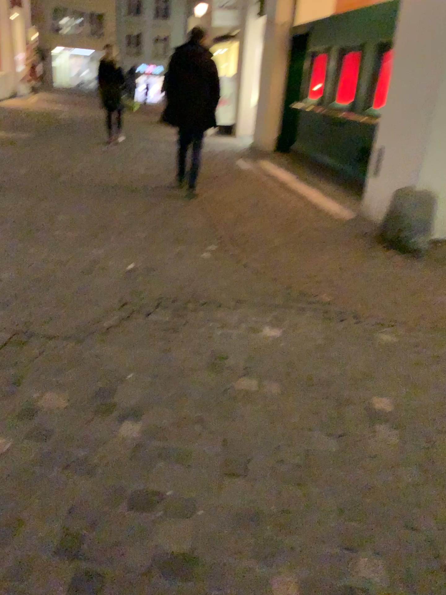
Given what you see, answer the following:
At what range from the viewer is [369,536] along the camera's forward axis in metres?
1.50

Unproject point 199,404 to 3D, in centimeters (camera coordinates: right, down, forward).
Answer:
(-9, 46, 200)

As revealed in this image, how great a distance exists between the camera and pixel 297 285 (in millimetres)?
3236

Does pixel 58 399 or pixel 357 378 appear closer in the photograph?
pixel 58 399

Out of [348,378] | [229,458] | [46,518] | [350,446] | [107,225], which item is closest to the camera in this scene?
[46,518]

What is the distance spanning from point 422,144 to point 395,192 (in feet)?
1.66

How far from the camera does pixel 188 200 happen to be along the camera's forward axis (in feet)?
16.2

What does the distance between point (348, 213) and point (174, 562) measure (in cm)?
414

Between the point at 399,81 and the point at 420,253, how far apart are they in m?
1.76

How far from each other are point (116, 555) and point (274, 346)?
1.34 metres

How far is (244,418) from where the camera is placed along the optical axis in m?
1.95

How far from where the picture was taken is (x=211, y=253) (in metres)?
3.64

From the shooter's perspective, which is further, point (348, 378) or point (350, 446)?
point (348, 378)

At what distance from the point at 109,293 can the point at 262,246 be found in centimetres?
146

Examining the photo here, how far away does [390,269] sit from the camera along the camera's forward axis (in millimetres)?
3686

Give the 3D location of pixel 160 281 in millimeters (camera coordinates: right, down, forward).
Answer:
(-387, -61, 3084)

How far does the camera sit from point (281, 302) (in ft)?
9.80

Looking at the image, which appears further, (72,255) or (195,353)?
(72,255)

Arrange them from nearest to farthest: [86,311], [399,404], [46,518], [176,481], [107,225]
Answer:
[46,518] → [176,481] → [399,404] → [86,311] → [107,225]

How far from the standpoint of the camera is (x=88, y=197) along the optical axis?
463cm

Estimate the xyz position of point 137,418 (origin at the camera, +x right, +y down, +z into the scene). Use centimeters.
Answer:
(-33, 49, 188)

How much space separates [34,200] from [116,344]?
8.51 feet

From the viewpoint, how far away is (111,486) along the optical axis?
1.57 meters
